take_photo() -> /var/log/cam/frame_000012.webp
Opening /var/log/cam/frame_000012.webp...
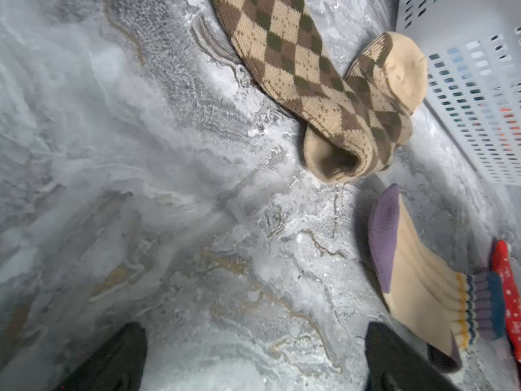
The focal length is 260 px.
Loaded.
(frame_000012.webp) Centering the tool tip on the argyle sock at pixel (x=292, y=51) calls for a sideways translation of 0.9 inches to the right.
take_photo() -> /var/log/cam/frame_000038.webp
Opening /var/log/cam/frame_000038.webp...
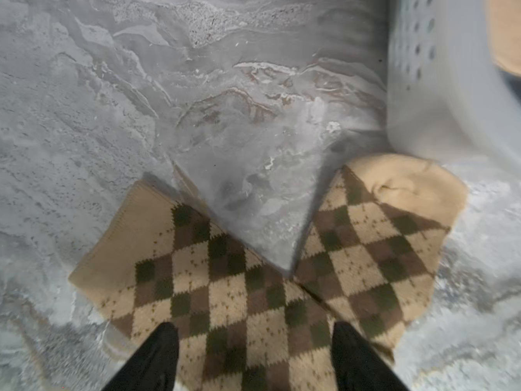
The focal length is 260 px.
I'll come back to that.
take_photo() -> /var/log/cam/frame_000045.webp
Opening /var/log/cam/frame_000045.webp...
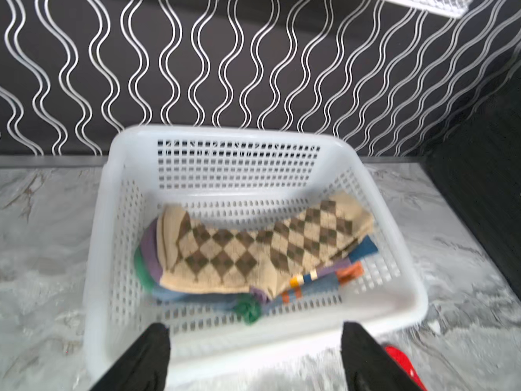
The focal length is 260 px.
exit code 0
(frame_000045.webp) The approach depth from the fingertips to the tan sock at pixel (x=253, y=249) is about 8.0 inches.
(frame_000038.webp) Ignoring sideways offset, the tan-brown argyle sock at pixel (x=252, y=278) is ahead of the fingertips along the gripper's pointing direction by 2.1 inches.
